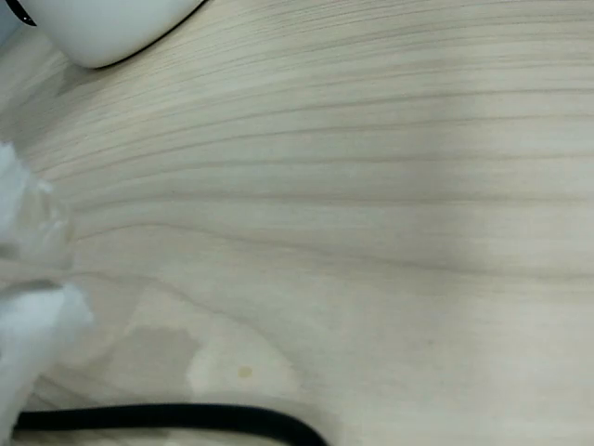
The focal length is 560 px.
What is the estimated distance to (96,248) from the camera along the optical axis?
126 mm

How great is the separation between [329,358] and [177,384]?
0.029 m

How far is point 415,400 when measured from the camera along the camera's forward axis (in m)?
0.072

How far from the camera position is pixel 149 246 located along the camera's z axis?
0.116 m

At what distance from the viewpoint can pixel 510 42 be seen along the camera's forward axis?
4.26 inches

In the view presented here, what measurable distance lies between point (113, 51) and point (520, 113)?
0.155 metres

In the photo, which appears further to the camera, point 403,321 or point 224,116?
point 224,116

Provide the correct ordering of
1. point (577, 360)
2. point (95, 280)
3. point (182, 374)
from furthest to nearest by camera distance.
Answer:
1. point (95, 280)
2. point (182, 374)
3. point (577, 360)

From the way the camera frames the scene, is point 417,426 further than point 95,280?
No

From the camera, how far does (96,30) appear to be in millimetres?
174

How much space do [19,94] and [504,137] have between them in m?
0.271

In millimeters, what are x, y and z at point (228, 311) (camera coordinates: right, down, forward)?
(-16, 13, 96)

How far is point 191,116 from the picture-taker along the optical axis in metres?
0.142

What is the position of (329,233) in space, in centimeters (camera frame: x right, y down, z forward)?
(0.1, 0.0, 9.7)

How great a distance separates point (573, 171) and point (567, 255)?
0.017 m

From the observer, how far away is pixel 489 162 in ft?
0.299

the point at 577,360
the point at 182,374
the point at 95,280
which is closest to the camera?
the point at 577,360

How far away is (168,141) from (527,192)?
0.094m

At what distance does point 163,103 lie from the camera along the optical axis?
15.5 centimetres

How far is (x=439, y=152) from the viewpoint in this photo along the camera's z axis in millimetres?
97

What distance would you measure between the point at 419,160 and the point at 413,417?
0.156ft

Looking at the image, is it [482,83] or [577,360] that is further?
[482,83]

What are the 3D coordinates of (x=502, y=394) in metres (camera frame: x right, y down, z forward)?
(0.024, 0.021, 0.067)
